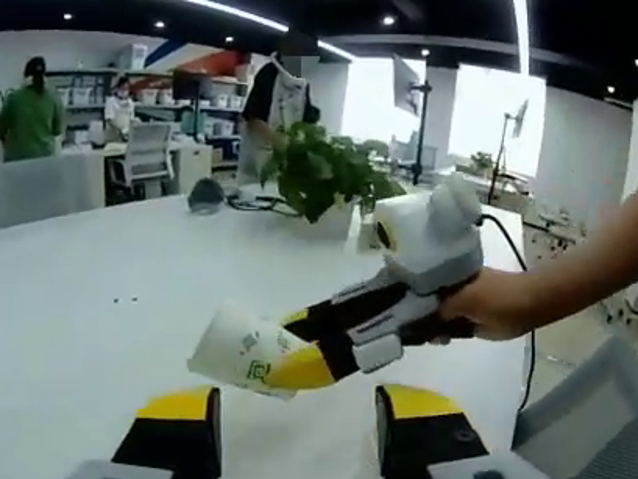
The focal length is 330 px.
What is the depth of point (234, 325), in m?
0.225
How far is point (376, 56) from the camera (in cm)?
547.2
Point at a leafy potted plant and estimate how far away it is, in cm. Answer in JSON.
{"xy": [325, 172], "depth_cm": 79.8}
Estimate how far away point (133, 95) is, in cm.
458.4
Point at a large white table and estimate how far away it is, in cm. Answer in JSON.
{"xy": [24, 311], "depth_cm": 42.1}
